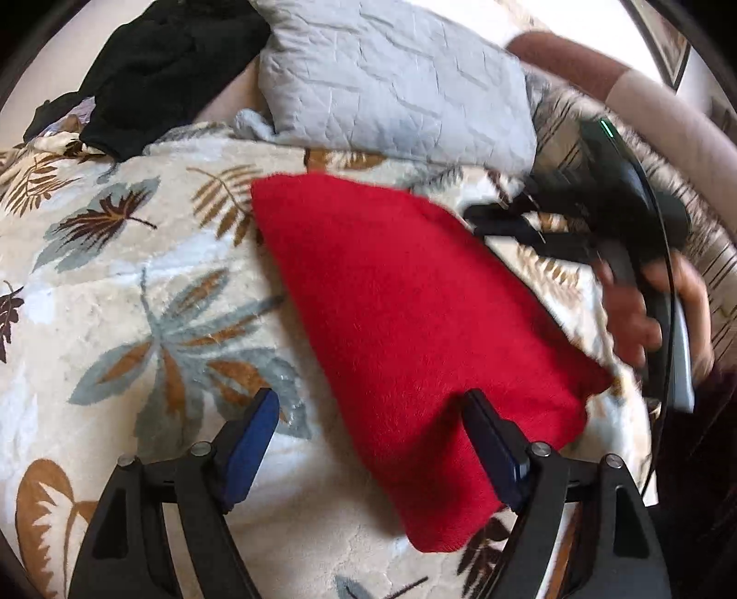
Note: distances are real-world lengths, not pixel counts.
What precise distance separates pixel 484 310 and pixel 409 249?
0.191 feet

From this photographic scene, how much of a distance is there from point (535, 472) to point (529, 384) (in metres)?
0.085

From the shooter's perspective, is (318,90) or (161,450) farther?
(318,90)

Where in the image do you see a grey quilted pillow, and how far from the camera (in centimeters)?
(392,79), 29.3 centimeters

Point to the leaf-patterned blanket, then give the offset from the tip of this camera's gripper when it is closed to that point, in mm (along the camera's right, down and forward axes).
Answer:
(138, 286), offset (-167, -57, 25)

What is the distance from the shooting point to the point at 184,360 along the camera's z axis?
0.478 ft

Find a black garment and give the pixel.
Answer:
(166,65)

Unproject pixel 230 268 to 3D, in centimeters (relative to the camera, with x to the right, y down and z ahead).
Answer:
(-10.4, -3.7, 19.4)

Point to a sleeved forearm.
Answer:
(702, 453)

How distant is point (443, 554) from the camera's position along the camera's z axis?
0.384 ft

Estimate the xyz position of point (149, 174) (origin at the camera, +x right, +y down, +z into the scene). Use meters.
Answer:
(-0.246, -0.160, 0.217)

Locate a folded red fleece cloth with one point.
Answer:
(392, 314)

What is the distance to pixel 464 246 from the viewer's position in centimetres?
20.3

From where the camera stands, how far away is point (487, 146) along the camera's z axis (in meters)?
0.405

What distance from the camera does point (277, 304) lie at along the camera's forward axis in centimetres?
19.1

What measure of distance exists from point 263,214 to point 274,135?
6.96 inches

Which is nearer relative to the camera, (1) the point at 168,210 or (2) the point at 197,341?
(2) the point at 197,341

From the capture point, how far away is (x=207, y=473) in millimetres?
63

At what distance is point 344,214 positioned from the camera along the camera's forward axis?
0.183m

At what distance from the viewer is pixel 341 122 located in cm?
29.0

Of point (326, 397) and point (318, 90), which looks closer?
point (326, 397)

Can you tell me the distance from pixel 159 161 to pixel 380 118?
0.286 m
